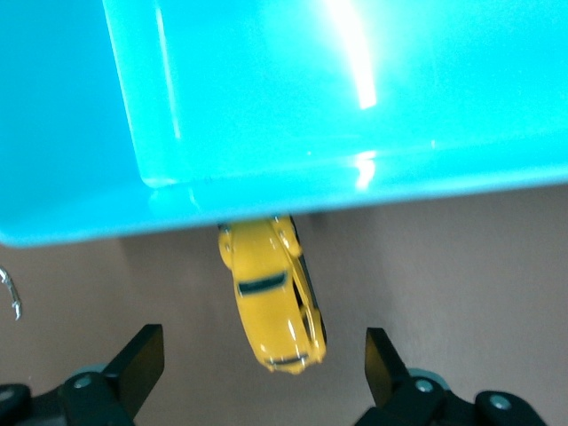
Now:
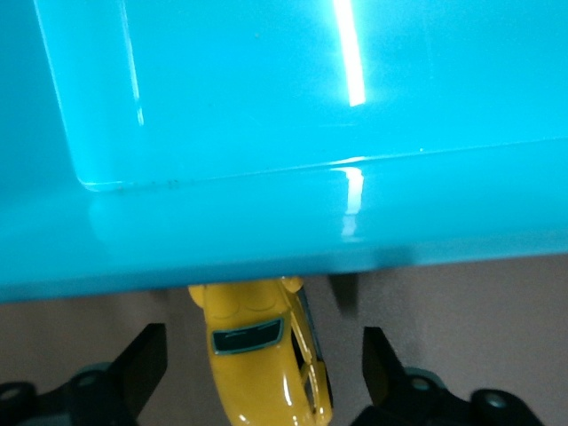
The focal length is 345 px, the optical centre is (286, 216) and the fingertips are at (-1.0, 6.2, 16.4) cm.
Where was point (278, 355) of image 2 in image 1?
[284, 298]
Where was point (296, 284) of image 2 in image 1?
[297, 249]
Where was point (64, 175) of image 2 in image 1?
[133, 176]
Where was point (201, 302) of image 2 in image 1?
[229, 262]
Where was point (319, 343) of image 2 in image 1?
[314, 295]
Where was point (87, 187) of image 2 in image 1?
[147, 184]
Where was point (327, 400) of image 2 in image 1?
[321, 337]
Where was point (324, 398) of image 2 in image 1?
[319, 334]
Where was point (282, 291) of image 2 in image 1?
[286, 253]
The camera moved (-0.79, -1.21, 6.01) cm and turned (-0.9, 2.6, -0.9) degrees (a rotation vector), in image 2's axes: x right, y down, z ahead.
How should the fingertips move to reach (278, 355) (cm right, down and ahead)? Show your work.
In image 1: (284, 298)
Lens distortion: small
Without the rotation = (284, 298) rotated by (0.9, -2.6, 0.9) degrees = (267, 292)
Shift in y = 292 - 355 = -63 px
Pixels from centre = 292 - 216 = 76 px
Depth = (focal length * move down - pixels from centre * move ahead) / shift = (345 * (-1.21) - 76 * 6.01) / (-63) = (-417.45 - 456.76) / (-63) = -874.21 / (-63) = 13.9 cm
Right of the camera = (x - centre x) * depth / focal length = (278 - 286) * 13.9 / 345 = -0.3 cm
Down from the camera = (y - centre y) * depth / focal length = (355 - 216) * 13.9 / 345 = 5.6 cm
From the fingertips = (right, down, depth) - fingertips = (-0.3, 5.6, 13.9) - (-1.0, 6.2, 16.4) = (0.7, -0.6, -2.5) cm
If I closed now, would that point be between the fingertips? yes
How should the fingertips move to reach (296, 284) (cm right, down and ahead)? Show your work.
In image 1: (297, 249)
Lens distortion: small
Without the rotation = (297, 249) rotated by (0.9, -2.6, 0.9) degrees = (281, 244)
Shift in y = 244 - 284 = -40 px
Pixels from centre = 244 - 216 = 28 px
Depth = (focal length * move down - pixels from centre * move ahead) / shift = (345 * (-1.21) - 28 * 6.01) / (-40) = (-417.45 - 168.28) / (-40) = -585.73 / (-40) = 14.6 cm
Right of the camera = (x - centre x) * depth / focal length = (296 - 286) * 14.6 / 345 = 0.4 cm
Down from the camera = (y - centre y) * depth / focal length = (284 - 216) * 14.6 / 345 = 2.9 cm
From the fingertips = (right, down, depth) - fingertips = (0.4, 2.9, 14.6) - (-1.0, 6.2, 16.4) = (1.4, -3.3, -1.8) cm
If I closed now, would that point be between the fingertips? no
